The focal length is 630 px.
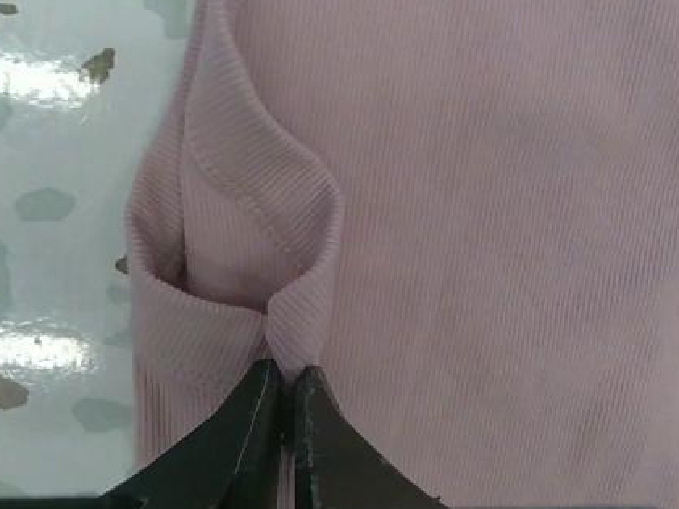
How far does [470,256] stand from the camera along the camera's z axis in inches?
7.01

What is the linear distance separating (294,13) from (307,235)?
56 mm

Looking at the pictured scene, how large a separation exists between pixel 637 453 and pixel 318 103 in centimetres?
14.6

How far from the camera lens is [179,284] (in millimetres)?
165

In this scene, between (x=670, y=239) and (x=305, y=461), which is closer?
(x=305, y=461)

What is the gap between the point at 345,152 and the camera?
0.169 m

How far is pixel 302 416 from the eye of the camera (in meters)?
0.106

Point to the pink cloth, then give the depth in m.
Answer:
(257, 260), 0.166 m

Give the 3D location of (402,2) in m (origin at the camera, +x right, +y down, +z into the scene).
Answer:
(0.016, -0.065, 0.163)

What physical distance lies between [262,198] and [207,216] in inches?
0.58

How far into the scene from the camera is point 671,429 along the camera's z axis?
0.654 feet

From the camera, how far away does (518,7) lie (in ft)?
0.552

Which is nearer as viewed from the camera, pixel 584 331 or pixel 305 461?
pixel 305 461

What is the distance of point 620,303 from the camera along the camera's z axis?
0.614 ft

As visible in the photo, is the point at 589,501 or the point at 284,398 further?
the point at 589,501

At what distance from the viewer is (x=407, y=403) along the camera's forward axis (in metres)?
0.182

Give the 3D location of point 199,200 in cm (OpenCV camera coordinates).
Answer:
(-3.6, -1.4, 16.1)

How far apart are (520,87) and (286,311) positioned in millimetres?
88
